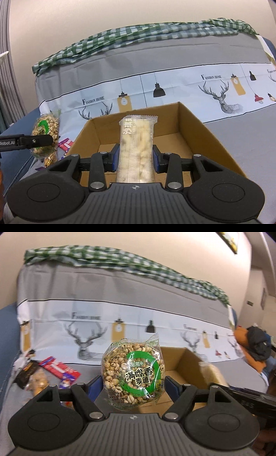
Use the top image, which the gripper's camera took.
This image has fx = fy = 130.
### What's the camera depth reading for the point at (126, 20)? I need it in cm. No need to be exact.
71 cm

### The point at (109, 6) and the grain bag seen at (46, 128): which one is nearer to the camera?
the grain bag seen at (46, 128)

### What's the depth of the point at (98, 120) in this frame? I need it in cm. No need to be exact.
39 cm

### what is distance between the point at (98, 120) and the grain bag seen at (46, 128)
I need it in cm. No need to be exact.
21 cm

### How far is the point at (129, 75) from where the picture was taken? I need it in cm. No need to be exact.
62 cm

